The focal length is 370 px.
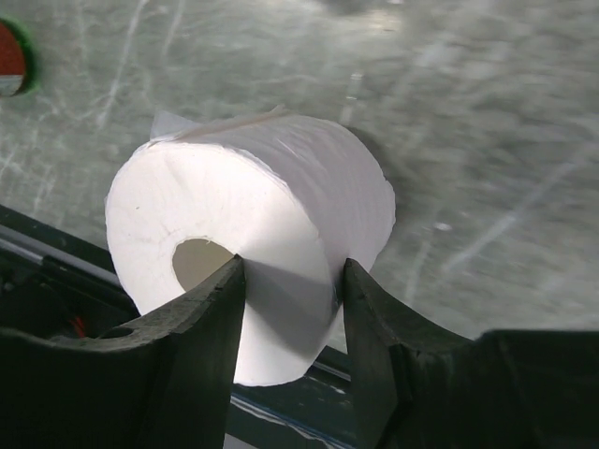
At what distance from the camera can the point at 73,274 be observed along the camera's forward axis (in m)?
0.37

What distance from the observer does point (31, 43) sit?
0.29 metres

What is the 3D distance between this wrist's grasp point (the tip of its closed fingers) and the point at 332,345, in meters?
0.18

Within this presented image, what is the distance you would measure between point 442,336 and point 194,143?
100mm

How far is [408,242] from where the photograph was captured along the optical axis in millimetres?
259

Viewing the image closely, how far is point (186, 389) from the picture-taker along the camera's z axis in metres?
0.08

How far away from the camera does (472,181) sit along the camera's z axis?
0.23 meters

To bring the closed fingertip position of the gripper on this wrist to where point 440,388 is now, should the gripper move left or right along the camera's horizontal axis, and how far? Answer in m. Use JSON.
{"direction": "right", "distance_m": 0.023}

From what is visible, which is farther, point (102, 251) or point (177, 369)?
point (102, 251)

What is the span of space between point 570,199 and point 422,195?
8.6 cm

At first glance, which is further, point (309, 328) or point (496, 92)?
point (496, 92)

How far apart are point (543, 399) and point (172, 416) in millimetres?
65

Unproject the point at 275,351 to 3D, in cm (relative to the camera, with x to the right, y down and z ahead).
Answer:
(-1.2, 5.1, 14.6)

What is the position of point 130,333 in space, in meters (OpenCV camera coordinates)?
(-0.036, 0.023, 0.074)

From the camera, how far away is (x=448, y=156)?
0.23 m

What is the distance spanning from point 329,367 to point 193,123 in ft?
0.76

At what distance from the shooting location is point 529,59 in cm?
20.2

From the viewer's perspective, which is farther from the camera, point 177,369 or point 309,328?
point 309,328

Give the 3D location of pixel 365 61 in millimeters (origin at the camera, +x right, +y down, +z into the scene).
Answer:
(36, -100, 227)

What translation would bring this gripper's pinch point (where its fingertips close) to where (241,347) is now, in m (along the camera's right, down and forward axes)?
(-0.022, 0.033, 0.003)

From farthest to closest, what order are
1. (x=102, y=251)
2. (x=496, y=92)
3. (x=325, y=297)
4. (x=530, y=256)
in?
(x=102, y=251) → (x=530, y=256) → (x=496, y=92) → (x=325, y=297)

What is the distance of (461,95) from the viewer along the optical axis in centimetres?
21.7

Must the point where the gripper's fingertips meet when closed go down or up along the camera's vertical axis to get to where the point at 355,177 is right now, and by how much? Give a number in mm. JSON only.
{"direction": "up", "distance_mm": 40}

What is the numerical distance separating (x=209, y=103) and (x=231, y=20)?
2.27 inches

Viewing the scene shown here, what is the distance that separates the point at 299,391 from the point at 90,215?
253 millimetres

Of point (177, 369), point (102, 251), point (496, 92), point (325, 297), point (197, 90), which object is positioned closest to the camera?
point (177, 369)

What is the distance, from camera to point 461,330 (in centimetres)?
27.0
